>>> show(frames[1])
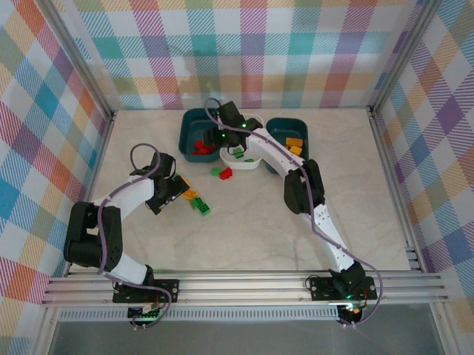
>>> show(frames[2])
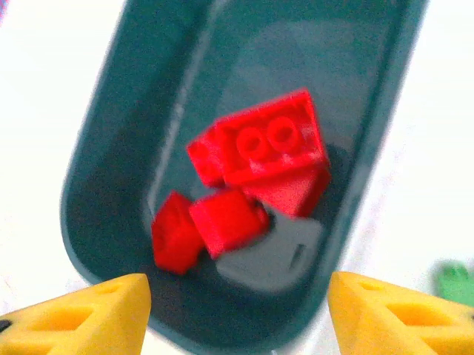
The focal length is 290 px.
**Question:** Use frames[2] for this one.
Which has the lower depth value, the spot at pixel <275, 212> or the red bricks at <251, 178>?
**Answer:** the red bricks at <251, 178>

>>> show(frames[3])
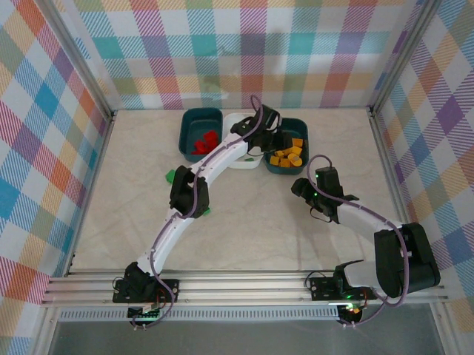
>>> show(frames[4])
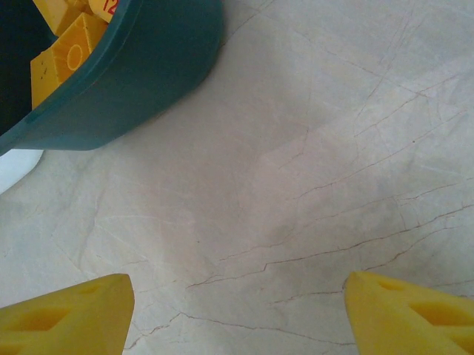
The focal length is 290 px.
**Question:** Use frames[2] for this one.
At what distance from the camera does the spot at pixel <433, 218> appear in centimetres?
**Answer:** about 14.8 centimetres

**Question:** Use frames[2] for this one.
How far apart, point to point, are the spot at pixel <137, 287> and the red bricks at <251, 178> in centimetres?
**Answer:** about 7.2 centimetres

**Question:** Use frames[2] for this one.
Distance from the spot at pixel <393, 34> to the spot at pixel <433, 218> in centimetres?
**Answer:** about 10.6 centimetres

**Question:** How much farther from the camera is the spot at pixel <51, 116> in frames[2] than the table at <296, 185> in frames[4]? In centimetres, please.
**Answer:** 17.3 centimetres

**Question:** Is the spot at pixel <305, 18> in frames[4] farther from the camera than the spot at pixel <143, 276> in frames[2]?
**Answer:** yes

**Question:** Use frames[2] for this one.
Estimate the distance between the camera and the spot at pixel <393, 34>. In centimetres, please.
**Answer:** about 16.8 centimetres

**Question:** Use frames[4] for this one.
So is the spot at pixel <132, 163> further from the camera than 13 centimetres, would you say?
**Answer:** yes

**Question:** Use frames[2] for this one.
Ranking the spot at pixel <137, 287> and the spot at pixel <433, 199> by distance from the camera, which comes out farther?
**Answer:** the spot at pixel <433, 199>

